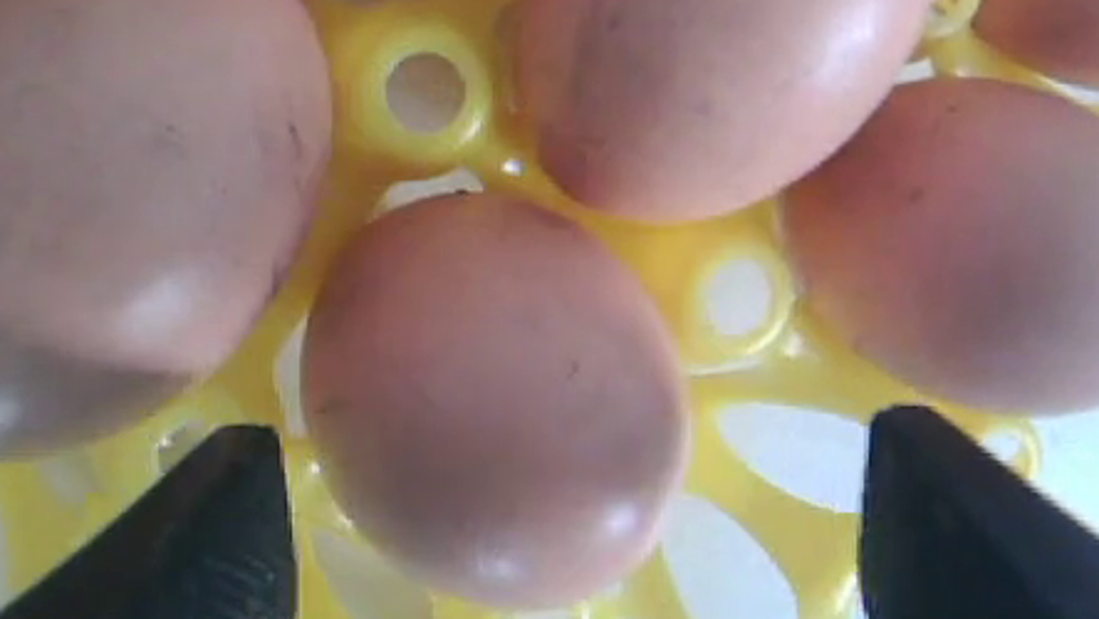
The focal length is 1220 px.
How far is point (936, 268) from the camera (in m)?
0.143
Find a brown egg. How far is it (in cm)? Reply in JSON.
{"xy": [493, 377], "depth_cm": 11.9}
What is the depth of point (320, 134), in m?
0.126
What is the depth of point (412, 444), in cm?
12.0
